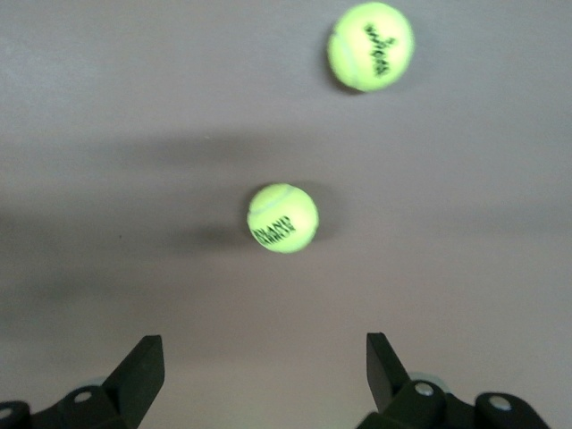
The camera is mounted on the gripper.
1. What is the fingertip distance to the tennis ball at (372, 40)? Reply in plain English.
Distance from the fingertips to the tennis ball at (372, 40): 23.4 cm.
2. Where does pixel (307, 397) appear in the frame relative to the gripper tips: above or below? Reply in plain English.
Pixel (307, 397) appears below the gripper tips in the frame.
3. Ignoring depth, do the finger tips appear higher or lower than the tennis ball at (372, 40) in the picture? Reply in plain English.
In the picture, the finger tips appear lower than the tennis ball at (372, 40).
